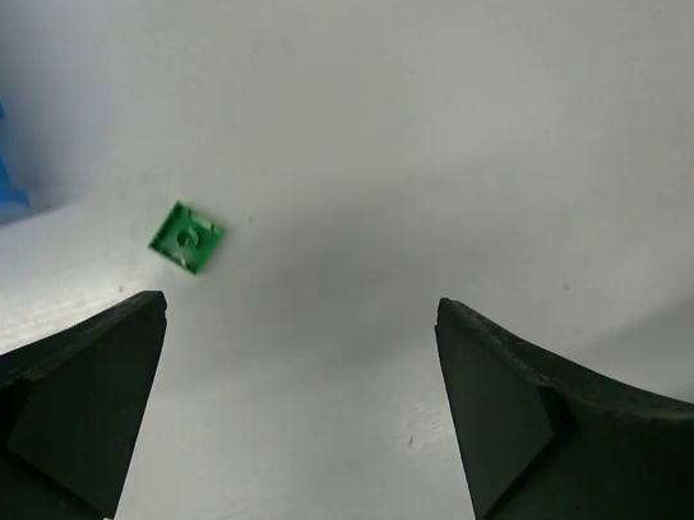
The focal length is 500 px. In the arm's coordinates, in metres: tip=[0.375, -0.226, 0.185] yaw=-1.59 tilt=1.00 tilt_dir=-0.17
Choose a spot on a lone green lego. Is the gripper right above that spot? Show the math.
Lone green lego: pixel (185, 236)
Spot straight below the gripper: (248, 303)
Offset right in the picture ≈ -0.040 m
Offset up in the picture ≈ 0.040 m
Picture right, in the arm's axes = (cos(yaw), sin(yaw)) = (cos(-1.59), sin(-1.59)) = (-0.019, -1.000)
Picture up, in the arm's axes = (-sin(yaw), cos(yaw)) = (1.000, -0.019)
Move = offset right × picture right + offset up × picture up = -0.040 × (-0.019, -1.000) + 0.040 × (1.000, -0.019) = (0.041, 0.039) m
New position = tip + move = (0.375, -0.226) + (0.041, 0.039) = (0.416, -0.187) m
Distance to move = √(0.041² + 0.039²) = 0.057 m
Lined up (within 0.02 m)? 0.057 ≥ 0.02, so no
